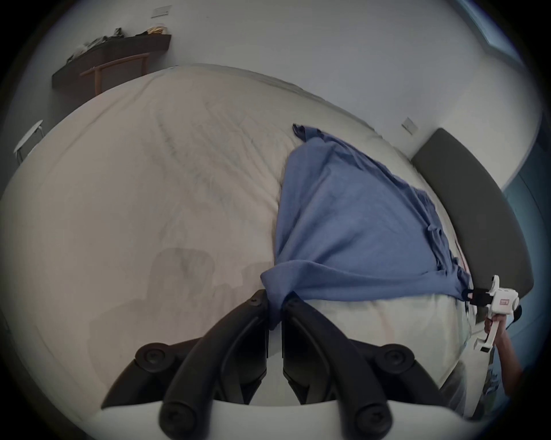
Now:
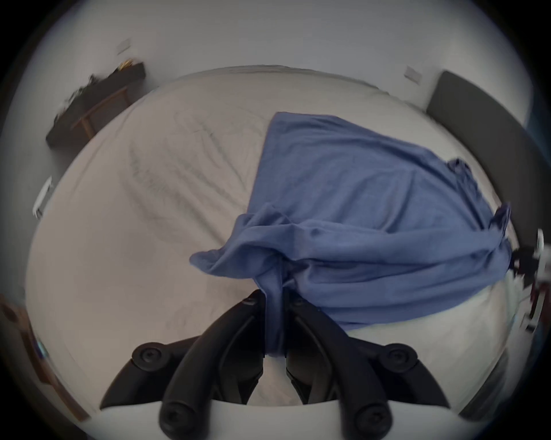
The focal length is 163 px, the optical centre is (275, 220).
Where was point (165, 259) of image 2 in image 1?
[182, 244]
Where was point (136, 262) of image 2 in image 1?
[150, 241]
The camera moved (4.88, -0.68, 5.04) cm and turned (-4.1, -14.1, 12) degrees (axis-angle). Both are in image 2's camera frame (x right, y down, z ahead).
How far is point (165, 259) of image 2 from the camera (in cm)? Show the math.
In image 1: (182, 244)
Lens distortion: too large to triangulate
Depth ~ 12.5 cm
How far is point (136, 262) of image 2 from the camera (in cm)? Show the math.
In image 1: (150, 241)
Lens distortion: too large to triangulate
Depth ~ 12.0 cm
